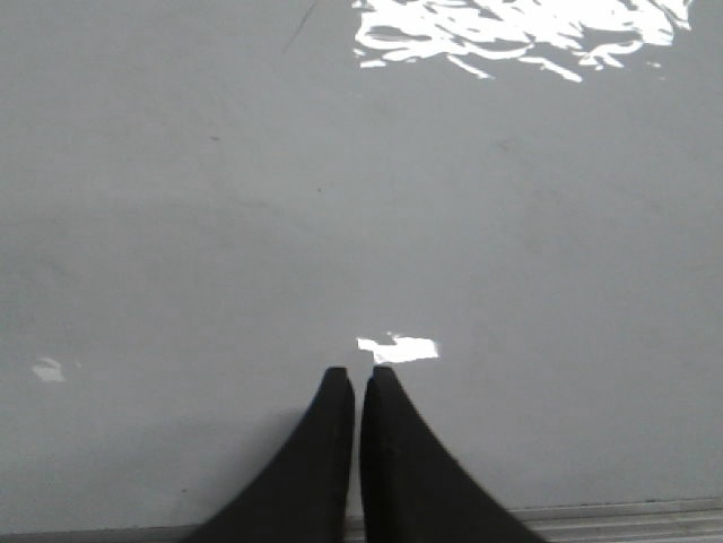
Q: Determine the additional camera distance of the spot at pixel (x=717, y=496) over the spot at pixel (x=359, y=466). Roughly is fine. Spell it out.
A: Fifty millimetres.
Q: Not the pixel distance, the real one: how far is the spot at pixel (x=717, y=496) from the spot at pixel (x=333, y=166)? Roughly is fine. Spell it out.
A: One hundred thirty-seven millimetres.
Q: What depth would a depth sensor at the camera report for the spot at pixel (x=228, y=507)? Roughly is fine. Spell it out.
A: Sixty-seven millimetres.
